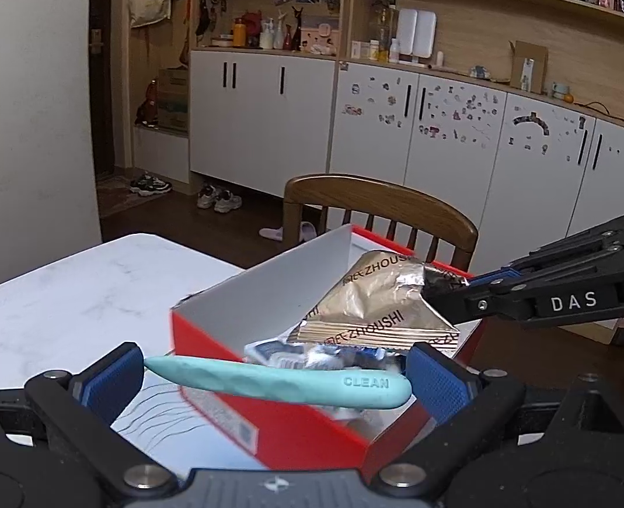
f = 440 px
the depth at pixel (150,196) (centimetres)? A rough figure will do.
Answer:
277 cm
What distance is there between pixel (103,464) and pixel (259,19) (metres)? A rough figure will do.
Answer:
2.82 m
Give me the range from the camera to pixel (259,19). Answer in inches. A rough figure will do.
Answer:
96 in
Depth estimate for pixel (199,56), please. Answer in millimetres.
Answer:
2384 mm
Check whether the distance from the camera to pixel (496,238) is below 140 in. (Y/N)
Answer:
Y
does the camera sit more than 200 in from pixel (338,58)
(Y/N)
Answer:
N
